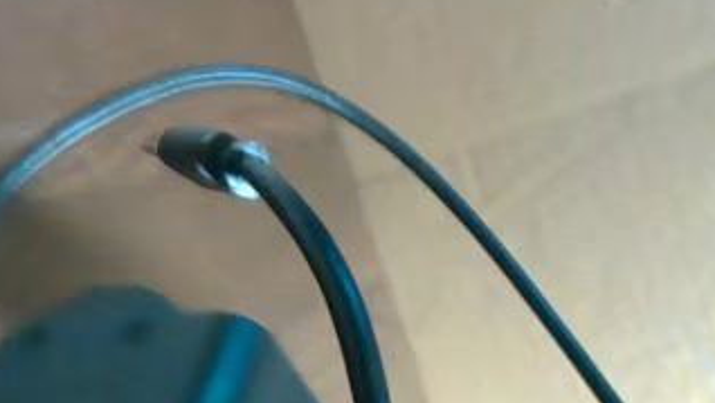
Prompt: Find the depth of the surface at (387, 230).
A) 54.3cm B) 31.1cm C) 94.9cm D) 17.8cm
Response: C)

